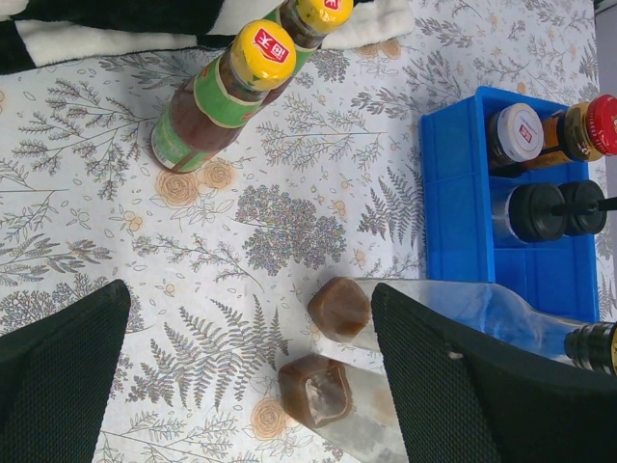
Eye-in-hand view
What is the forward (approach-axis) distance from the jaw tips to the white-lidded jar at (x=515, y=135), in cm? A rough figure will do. 27 centimeters
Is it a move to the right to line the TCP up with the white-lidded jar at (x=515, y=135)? Yes
